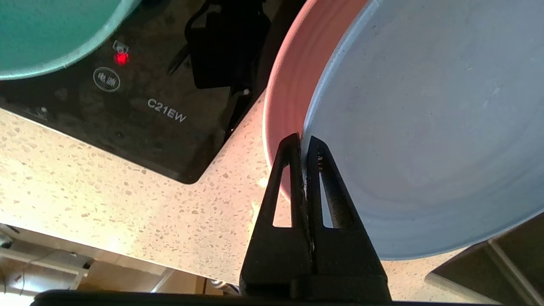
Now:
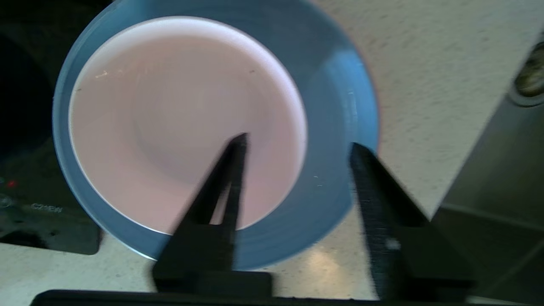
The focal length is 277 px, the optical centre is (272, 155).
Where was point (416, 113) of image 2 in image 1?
out of view
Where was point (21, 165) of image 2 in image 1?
[165, 39]
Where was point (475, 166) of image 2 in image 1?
hidden
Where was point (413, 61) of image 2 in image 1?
out of view
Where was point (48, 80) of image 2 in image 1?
out of view
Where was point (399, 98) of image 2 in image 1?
out of view
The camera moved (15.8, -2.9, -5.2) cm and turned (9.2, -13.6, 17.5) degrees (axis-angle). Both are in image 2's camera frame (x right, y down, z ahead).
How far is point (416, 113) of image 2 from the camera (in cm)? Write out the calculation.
In image 1: out of view, so can't triangulate
Estimated depth ≈ 22.1 cm
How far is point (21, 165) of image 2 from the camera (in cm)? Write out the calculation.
In image 1: (165, 39)
Lens distortion: small
With the camera's turn undone = (165, 39) rotated by (-9.2, 13.6, -17.5) degrees = (218, 117)
Disparity in x = 218 - 21 = 197 px
Pixels from centre = 218 - 272 = -54 px
Depth = (focal length · move right - pixels from centre · move ahead) / disparity = (277 · 15.8 - (-54) · (-5.2)) / 197 = (4376.6 - 280.8) / 197 = 4095.8 / 197 = 20.8 cm
